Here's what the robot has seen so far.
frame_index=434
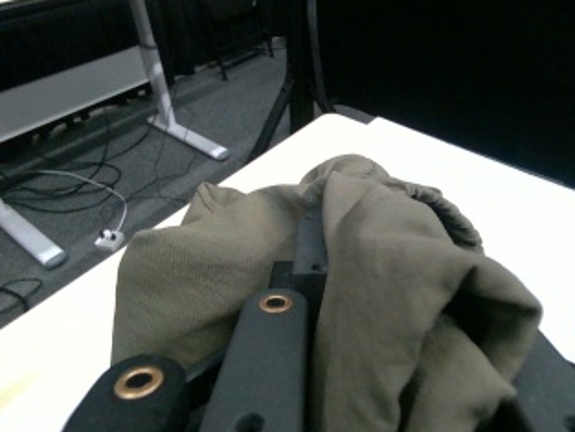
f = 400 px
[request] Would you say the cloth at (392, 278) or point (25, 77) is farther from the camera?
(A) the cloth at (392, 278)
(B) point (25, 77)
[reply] B
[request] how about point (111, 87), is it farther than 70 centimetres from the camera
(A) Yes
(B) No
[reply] A
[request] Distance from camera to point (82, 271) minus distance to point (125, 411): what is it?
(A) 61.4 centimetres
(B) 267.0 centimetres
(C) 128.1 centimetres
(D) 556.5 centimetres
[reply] C
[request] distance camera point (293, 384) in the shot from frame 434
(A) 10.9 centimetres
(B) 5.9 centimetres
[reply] B
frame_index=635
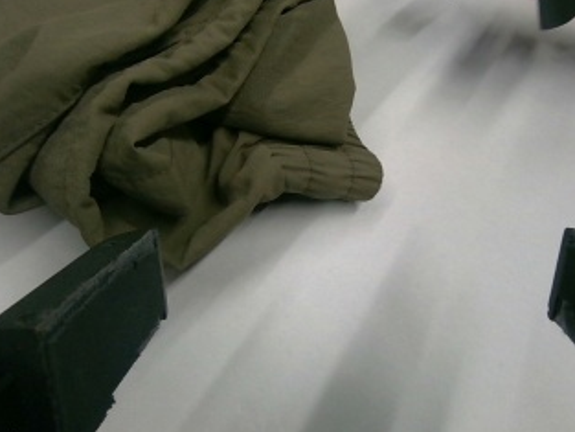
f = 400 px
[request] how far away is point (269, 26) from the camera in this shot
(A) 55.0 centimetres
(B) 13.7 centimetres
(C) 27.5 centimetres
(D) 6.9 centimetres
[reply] B
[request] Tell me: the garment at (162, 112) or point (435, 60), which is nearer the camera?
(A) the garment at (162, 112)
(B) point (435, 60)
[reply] A
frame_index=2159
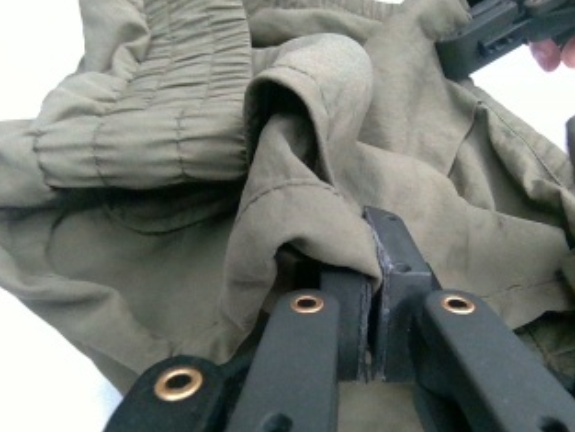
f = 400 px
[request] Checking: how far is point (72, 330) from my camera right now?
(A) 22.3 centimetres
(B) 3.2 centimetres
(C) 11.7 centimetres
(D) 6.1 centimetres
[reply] C
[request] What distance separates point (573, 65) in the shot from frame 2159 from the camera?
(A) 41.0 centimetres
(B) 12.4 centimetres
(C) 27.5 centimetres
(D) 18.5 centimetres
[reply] D
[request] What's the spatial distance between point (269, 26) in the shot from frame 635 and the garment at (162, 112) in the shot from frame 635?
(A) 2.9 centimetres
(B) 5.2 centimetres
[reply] B
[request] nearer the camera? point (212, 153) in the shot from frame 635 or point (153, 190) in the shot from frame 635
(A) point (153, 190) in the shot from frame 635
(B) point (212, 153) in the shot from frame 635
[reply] A
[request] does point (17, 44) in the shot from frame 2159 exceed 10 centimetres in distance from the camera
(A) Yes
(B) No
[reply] A
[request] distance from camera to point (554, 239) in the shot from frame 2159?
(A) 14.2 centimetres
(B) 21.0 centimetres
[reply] A
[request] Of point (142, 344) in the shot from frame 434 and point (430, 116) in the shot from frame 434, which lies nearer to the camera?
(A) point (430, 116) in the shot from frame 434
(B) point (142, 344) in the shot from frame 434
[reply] B
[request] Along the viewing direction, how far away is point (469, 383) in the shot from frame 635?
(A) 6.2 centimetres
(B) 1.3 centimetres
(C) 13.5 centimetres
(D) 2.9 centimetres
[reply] C
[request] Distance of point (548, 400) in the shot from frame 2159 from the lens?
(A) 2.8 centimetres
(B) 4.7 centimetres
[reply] B
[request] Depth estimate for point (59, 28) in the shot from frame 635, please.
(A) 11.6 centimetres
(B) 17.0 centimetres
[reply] A
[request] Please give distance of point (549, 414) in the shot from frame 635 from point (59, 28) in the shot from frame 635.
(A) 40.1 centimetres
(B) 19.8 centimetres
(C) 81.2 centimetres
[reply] B
